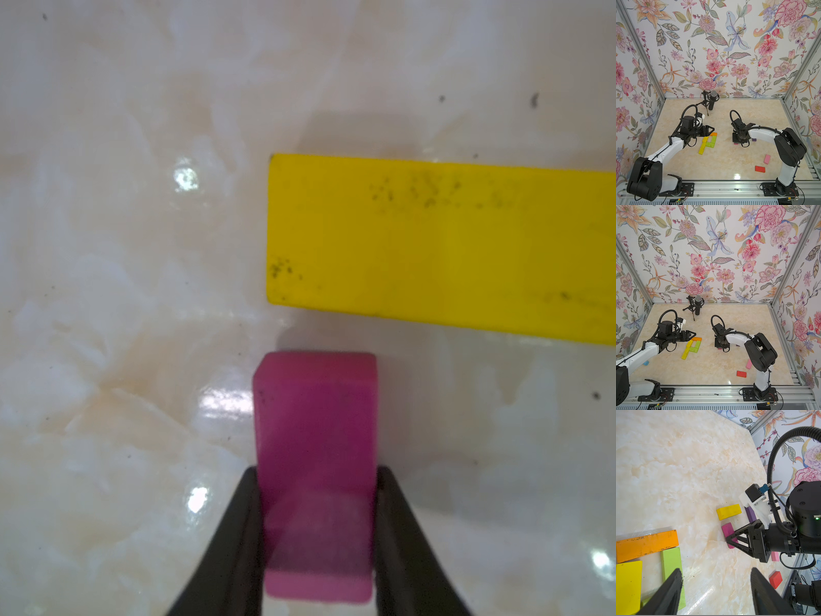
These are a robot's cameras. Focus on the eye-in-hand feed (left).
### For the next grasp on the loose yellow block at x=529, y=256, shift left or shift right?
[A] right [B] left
[A] right

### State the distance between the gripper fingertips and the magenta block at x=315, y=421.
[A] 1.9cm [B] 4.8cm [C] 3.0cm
[C] 3.0cm

